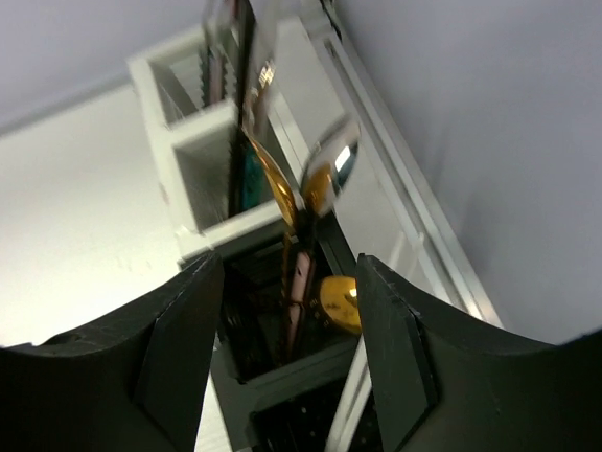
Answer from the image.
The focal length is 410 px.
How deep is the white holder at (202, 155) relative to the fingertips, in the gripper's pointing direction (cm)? 16
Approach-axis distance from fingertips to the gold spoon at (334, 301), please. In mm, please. 36
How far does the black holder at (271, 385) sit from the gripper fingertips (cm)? 12
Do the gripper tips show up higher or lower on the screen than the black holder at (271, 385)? higher
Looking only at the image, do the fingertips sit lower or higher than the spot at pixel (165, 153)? lower
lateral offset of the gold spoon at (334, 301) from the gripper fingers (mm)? right: 28
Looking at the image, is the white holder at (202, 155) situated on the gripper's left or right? left
